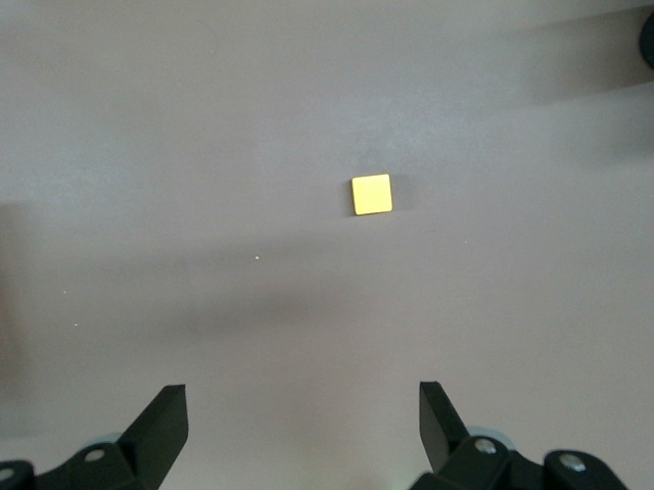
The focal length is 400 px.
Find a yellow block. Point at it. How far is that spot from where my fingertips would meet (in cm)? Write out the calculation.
Where the fingertips would meet: at (303, 390), depth ≈ 16.4 cm
Yellow block: at (371, 191), depth ≈ 52.8 cm
Forward = object depth − fingertip depth = 52.8 − 16.4 = 36.4 cm
Right of the fingertips ≈ 6.7 cm
Down from the fingertips ≈ -13.3 cm
Straight-line distance = √(forward² + right² + down²) = √(36.4² + 6.7² + (-13.3)²) = 39.3 cm
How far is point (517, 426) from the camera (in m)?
0.631
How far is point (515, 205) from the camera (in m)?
0.573
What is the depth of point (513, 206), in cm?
57.3
